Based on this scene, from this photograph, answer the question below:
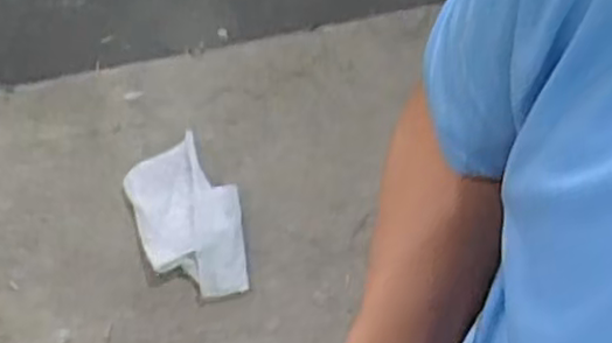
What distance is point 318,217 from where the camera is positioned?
1.433 meters

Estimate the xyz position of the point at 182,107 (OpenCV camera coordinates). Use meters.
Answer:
(-0.238, -0.123, 1.580)

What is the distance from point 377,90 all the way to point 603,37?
4.525 ft

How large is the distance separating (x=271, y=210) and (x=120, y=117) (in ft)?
1.146

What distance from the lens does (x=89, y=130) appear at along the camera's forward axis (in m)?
1.555

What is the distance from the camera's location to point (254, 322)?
141.3 cm

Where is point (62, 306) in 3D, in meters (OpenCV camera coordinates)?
(-0.419, 0.232, 1.409)

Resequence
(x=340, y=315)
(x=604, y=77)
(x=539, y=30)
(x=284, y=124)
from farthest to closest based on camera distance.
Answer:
(x=284, y=124) → (x=340, y=315) → (x=539, y=30) → (x=604, y=77)

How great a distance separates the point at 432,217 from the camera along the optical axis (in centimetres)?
45.5

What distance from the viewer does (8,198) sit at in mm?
1500

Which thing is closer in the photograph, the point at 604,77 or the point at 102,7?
the point at 604,77

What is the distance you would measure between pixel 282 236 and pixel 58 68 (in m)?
0.546

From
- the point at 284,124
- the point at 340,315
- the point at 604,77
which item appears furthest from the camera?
the point at 284,124

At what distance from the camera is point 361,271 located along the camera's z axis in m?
1.437

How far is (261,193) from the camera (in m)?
1.498

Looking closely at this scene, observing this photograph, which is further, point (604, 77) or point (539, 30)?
point (539, 30)

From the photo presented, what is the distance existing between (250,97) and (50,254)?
18.84 inches

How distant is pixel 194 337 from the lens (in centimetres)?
139.3

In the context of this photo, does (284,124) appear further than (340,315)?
Yes

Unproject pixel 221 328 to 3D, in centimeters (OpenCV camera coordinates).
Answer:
(-14.4, 26.7, 140.3)

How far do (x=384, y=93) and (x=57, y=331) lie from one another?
0.768 meters

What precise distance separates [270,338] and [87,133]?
0.527 m

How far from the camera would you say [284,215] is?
1.484 m
